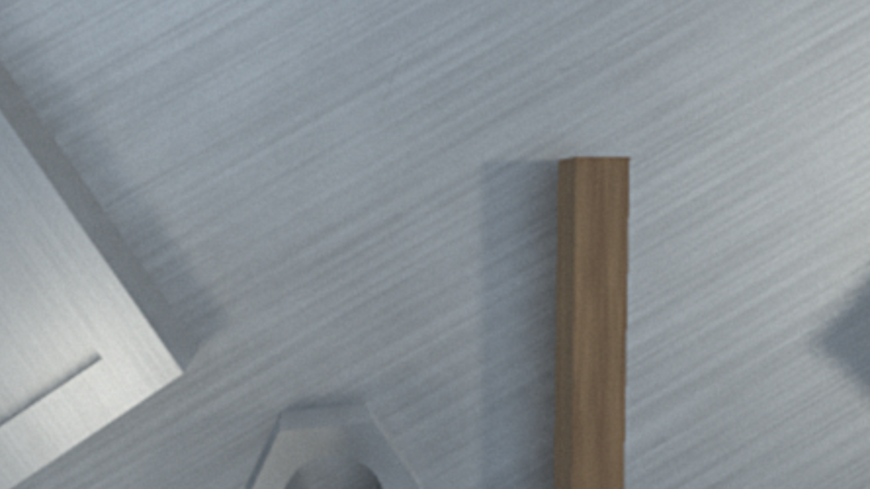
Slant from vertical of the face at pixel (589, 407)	90°
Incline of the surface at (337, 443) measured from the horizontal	0°
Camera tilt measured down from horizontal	80°
